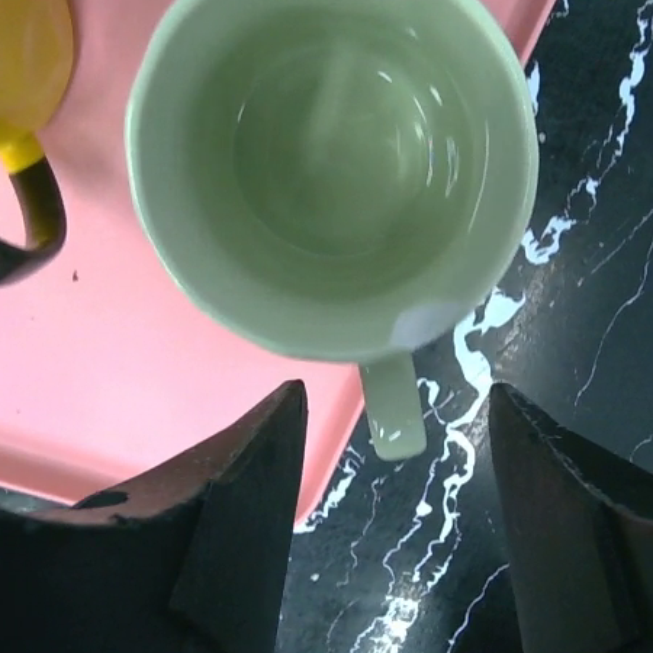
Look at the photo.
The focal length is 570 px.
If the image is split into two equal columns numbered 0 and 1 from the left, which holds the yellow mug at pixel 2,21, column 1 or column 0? column 0
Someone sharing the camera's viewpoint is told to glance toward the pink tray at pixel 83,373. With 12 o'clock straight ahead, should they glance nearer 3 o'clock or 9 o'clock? 9 o'clock
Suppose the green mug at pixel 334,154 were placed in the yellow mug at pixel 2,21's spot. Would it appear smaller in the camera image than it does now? no
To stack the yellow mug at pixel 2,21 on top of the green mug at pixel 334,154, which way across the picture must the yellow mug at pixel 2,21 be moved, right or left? right
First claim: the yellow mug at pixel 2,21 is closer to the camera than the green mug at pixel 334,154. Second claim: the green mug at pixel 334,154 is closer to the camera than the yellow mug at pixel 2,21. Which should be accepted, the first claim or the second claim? the first claim
